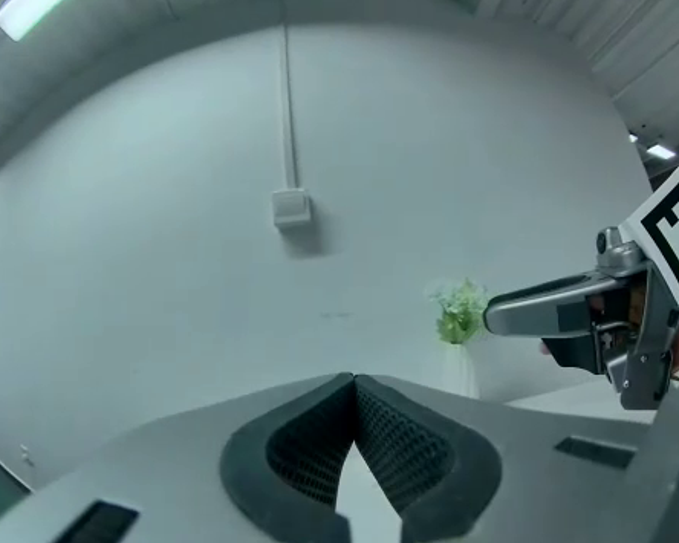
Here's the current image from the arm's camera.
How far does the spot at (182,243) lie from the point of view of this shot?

54.9 cm

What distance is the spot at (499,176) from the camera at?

58.5 cm

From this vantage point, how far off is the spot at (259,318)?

53.5 cm

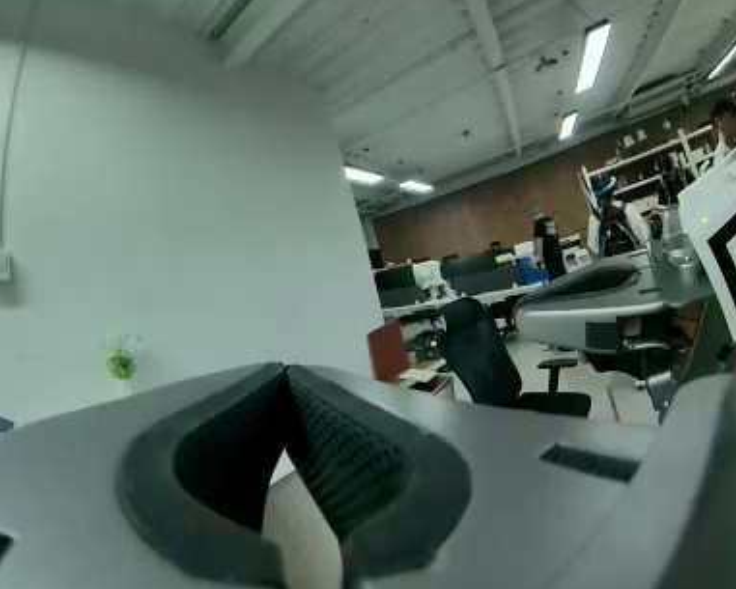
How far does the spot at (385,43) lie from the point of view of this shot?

165.0 cm

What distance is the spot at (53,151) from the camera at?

49.5 cm

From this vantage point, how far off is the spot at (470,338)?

186.2 cm

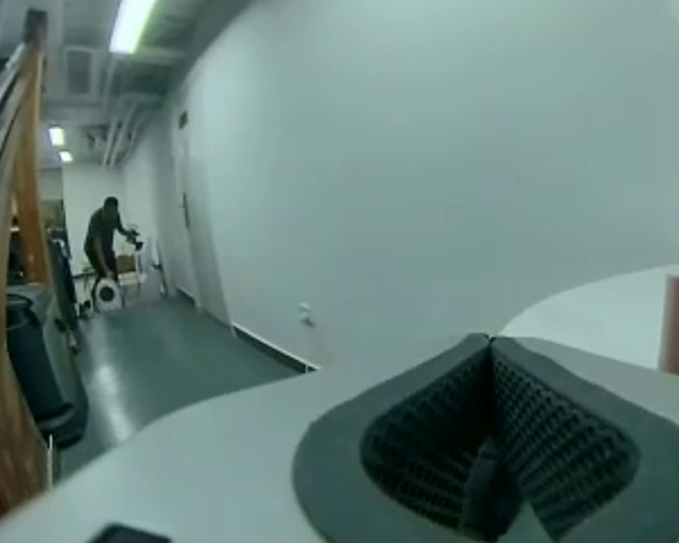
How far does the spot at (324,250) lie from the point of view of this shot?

157.4 cm

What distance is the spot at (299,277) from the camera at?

181.8 cm

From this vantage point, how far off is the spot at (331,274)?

158.2 cm

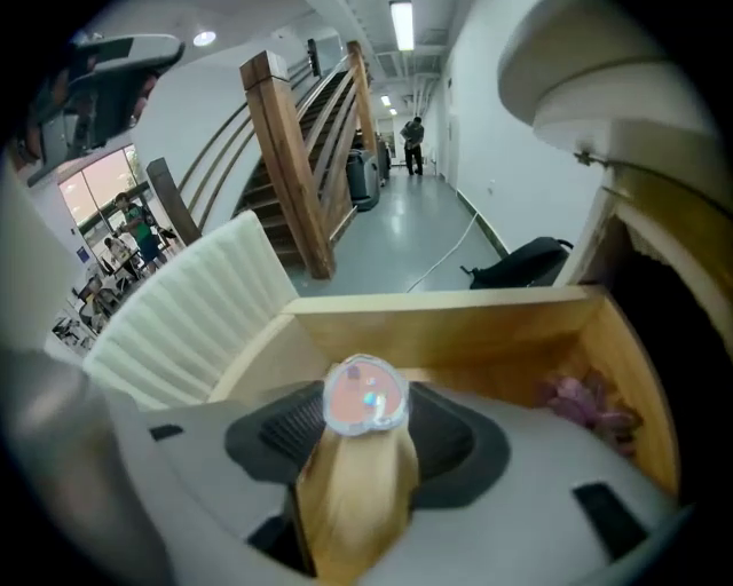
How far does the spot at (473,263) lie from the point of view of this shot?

105.9 cm

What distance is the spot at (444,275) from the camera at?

102.6 cm

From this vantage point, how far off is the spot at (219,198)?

137.7 cm

